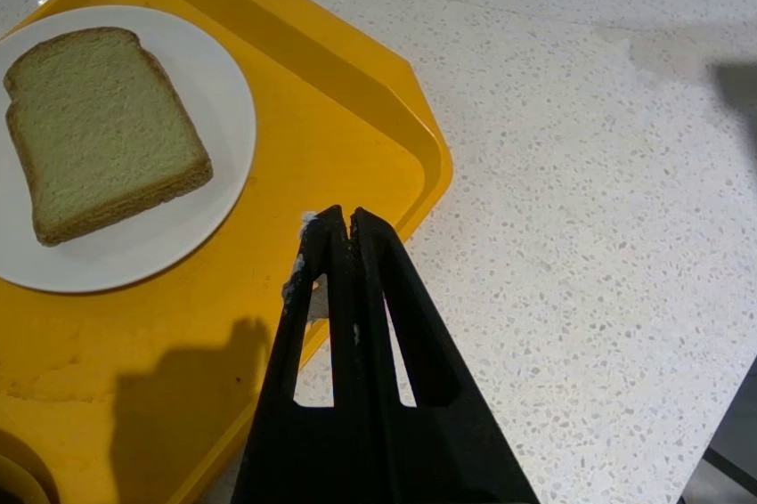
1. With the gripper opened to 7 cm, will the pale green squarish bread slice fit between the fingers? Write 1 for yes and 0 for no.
0
